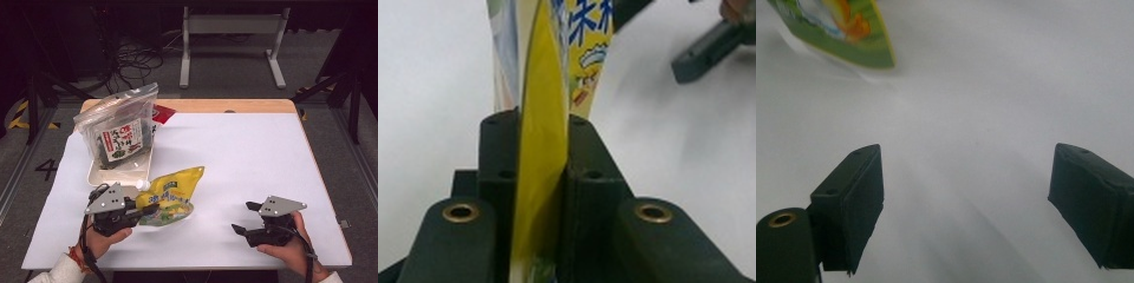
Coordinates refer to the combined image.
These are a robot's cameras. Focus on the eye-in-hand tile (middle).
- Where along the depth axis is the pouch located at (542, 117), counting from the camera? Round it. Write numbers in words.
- Eight centimetres
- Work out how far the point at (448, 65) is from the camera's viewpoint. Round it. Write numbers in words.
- Thirty-three centimetres
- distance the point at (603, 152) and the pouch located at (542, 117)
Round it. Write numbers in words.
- Two centimetres
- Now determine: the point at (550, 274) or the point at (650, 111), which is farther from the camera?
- The point at (650, 111)
